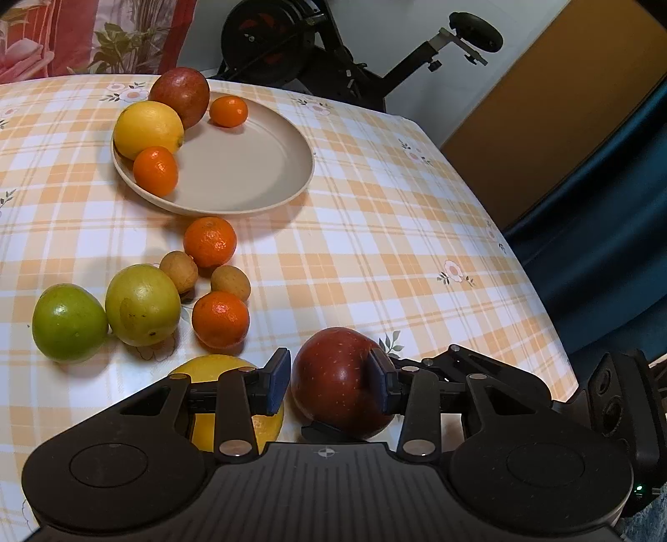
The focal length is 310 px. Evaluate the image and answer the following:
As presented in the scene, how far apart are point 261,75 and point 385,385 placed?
4.666 ft

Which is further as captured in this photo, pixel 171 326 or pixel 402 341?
pixel 402 341

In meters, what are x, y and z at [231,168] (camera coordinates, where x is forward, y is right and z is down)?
(0.268, -0.090, -0.107)

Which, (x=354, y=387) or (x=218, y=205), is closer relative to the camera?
(x=354, y=387)

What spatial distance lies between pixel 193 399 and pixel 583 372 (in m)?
0.607

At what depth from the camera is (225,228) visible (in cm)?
20.3

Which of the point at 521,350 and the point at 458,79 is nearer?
the point at 521,350

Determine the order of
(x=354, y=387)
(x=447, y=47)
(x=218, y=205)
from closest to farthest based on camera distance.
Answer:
(x=354, y=387)
(x=218, y=205)
(x=447, y=47)

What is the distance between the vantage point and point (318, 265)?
26.0cm

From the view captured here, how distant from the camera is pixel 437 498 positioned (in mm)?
44

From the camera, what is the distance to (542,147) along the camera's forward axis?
625mm

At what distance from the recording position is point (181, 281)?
17.7 centimetres

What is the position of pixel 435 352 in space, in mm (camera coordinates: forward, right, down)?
(267, 99, 63)

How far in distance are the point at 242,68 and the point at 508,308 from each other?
1371mm

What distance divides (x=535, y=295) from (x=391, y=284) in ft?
1.014

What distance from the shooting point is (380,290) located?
0.904 ft

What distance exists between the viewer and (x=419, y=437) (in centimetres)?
6.3

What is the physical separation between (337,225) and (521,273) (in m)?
0.340

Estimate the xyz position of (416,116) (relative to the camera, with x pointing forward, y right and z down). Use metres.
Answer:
(1.236, 0.409, -0.761)

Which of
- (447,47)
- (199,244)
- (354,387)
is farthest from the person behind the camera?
(447,47)

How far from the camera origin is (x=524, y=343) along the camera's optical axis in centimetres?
34.0

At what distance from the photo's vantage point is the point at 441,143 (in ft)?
4.174

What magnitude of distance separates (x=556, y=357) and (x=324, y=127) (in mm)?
475
